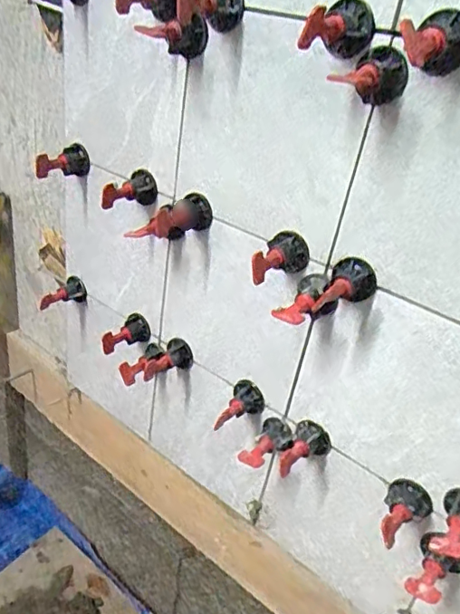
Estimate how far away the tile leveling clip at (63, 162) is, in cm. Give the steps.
Opposite edges: (34, 164), (90, 161)
Real size ≈ 5.3 cm
Apparent size = √((90 - 34)² + (164 - 161)²) = 56 px
Focal length ≈ 530 px
Depth = focal length × real size / apparent size = 530 × 5.3 / 56 = 50.2 cm
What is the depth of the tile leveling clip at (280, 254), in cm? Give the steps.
Opposite edges: (251, 266), (308, 248)
Real size ≈ 4.3 cm
Apparent size = √((308 - 251)² + (266 - 248)²) = 60 px
Depth = focal length × real size / apparent size = 530 × 4.3 / 60 = 38.0 cm
